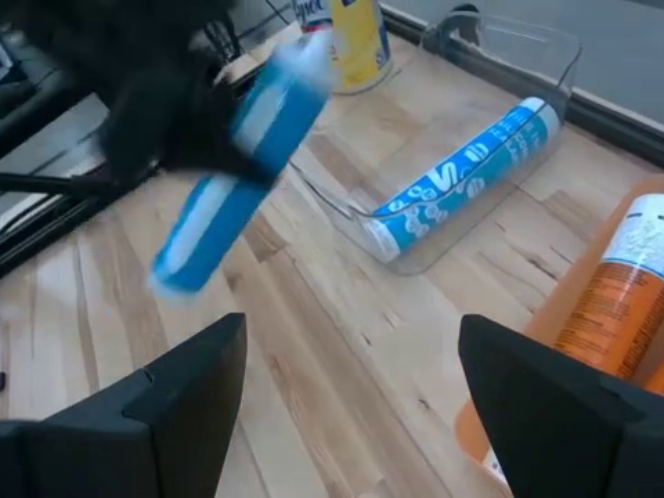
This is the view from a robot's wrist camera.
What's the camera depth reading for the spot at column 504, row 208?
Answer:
Approximately 44.6 centimetres.
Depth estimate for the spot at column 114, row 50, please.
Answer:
Maybe 21.3 centimetres.
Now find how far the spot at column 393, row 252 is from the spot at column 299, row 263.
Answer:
~11.1 centimetres
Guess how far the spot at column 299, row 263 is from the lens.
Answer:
Close to 48.7 centimetres.
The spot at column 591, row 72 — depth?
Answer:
Its depth is about 174.6 centimetres.
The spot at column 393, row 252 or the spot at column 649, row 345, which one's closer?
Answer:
Closer: the spot at column 649, row 345
